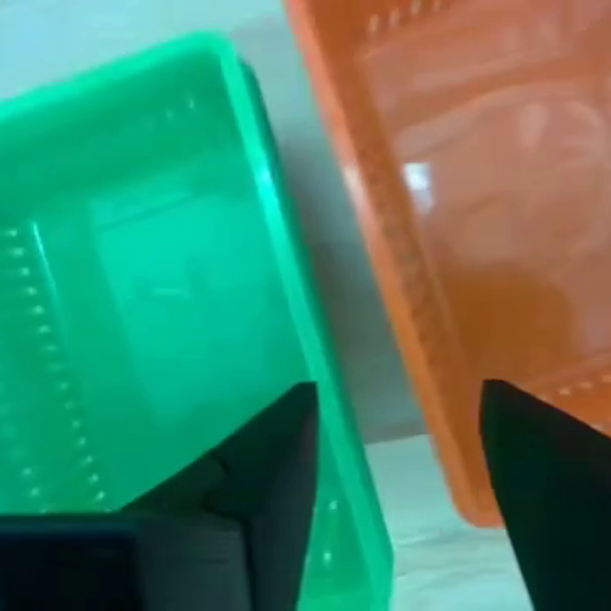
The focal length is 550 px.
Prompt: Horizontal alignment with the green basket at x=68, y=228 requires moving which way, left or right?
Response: left

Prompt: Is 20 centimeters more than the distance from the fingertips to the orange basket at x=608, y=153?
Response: Yes.

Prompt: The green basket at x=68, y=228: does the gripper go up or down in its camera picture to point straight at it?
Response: up

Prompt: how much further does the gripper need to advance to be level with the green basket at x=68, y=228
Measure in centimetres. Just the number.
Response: 10.5

